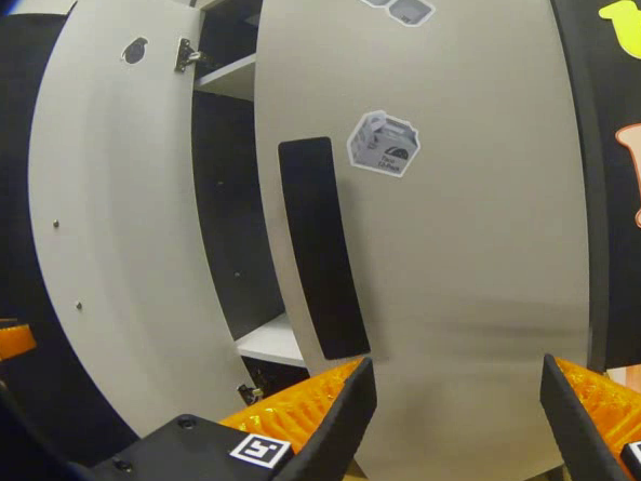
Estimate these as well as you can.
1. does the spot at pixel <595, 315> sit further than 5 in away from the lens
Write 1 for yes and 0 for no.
1
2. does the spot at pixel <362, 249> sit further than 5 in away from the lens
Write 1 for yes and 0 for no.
1
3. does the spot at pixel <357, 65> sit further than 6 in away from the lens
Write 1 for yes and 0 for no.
1
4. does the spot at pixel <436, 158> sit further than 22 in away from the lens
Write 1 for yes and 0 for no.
0
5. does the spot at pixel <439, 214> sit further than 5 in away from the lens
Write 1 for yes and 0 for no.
1
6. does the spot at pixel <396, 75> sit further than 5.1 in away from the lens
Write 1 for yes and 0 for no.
1
